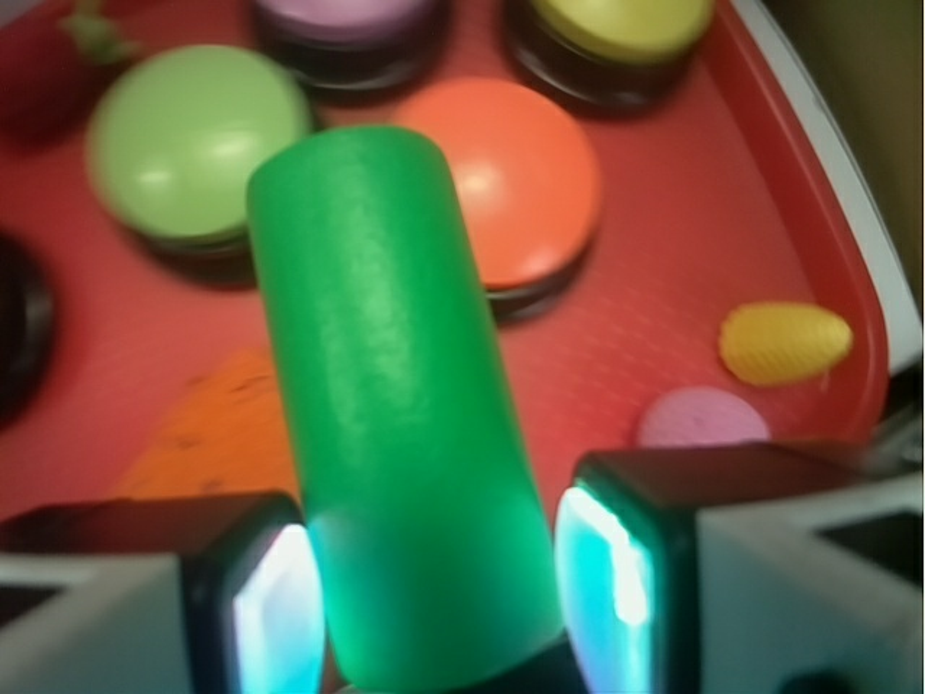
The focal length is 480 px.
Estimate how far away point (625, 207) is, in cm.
19.4
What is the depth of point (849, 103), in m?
0.214
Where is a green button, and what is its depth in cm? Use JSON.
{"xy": [195, 138], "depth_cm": 14.9}
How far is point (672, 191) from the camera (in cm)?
19.6
